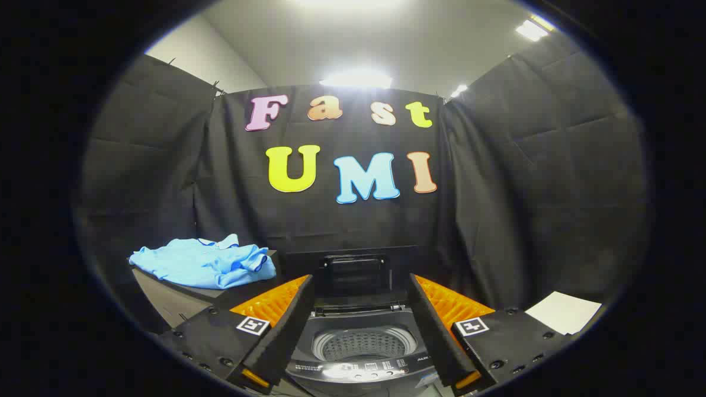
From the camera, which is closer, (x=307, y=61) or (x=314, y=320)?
(x=314, y=320)

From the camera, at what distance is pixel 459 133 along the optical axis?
1.08 m

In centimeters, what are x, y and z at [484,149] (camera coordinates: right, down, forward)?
(75.8, -33.9, 91.0)

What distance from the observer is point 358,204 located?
108.6cm

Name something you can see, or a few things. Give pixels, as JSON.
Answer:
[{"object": "open dark-grey top-loading washing machine", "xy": [362, 359]}, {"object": "crumpled light-blue shirt", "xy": [205, 264]}, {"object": "desk", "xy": [172, 300]}]

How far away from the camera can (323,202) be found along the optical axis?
42.51 inches

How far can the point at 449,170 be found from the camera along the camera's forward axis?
44.37 inches

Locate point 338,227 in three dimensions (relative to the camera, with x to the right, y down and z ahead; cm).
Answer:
(-8.1, 18.5, 105.7)

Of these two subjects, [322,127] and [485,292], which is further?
[322,127]

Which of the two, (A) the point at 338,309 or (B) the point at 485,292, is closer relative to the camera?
(A) the point at 338,309

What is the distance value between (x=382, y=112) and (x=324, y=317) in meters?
1.35

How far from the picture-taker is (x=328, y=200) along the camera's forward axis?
1083mm

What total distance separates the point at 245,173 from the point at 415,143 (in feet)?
3.56

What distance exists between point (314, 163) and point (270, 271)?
84.2 centimetres

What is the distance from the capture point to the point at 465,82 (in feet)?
6.96

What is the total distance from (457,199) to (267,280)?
1.04m

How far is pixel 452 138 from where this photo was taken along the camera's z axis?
3.716 ft

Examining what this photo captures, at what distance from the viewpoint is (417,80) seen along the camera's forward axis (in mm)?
2313
